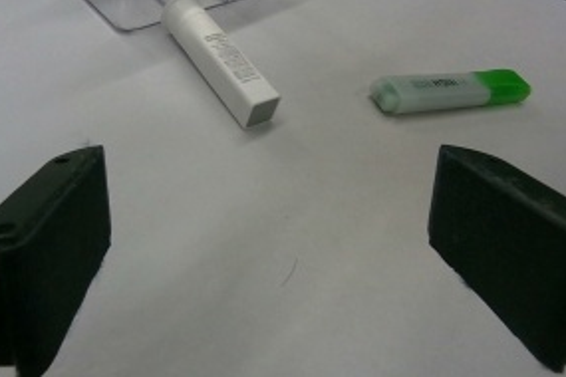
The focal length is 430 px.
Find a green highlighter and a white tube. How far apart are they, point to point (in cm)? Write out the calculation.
Green highlighter: pixel (451, 90), depth ≈ 26.6 cm
White tube: pixel (219, 58), depth ≈ 22.7 cm
Gap in the image plane ≈ 14.3 cm
Depth gap = 26.6 − 22.7 = 3.9 cm
Total distance = √(gap in the image plane² + depth gap²) = √(14.3² + 3.9²) = 14.8 cm
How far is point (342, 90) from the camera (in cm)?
26.6
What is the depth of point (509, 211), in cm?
7.3
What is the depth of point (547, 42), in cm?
37.5
